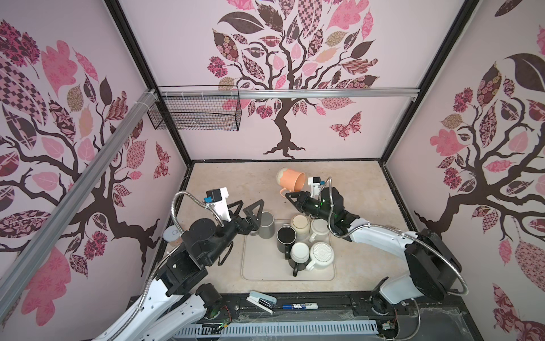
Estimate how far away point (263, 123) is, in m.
1.100
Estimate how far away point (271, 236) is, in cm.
93.1
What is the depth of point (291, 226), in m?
0.867
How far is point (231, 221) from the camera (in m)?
0.546
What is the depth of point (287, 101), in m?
1.005
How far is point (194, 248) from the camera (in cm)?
43.6
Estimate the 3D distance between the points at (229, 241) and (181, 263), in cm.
11.9
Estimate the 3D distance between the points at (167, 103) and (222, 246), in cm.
78.4
